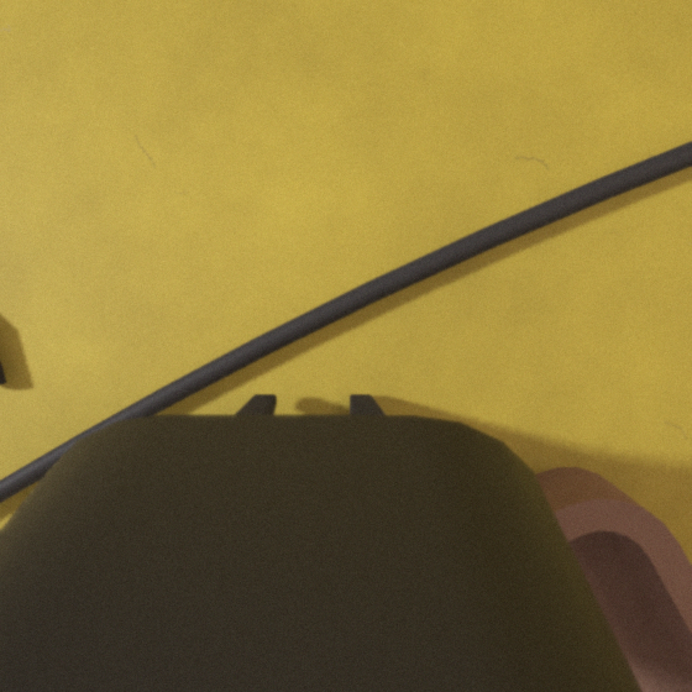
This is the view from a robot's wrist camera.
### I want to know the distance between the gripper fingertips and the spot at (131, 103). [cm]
10.5 cm

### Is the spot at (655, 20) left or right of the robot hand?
Right

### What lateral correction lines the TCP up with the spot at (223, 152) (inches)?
Left by 1.1 in

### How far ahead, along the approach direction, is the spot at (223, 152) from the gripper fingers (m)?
0.034 m

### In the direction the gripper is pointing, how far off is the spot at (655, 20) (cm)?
3.1 cm

